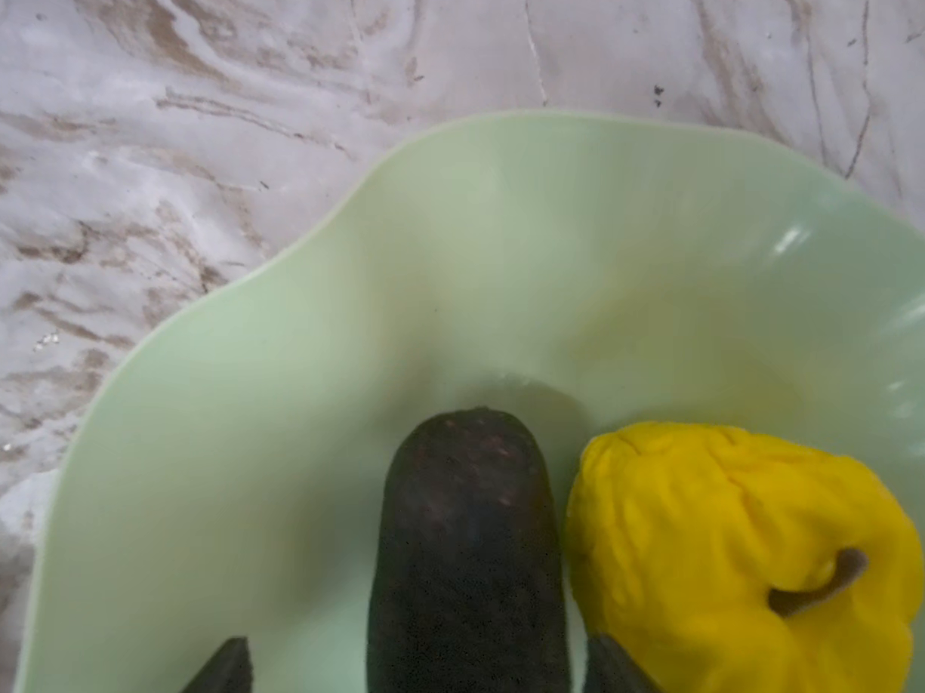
**Question:** If the dark oval fruit at [468, 672] rolls and bumps the lumpy yellow fruit at [710, 515], does the lumpy yellow fruit at [710, 515] get pushed right or left as the camera sees it?
**Answer:** Right

**Question:** Measured horizontally, which is nearer the left border of the photo: the lumpy yellow fruit at [710, 515] or the dark oval fruit at [468, 672]?
**Answer:** The dark oval fruit

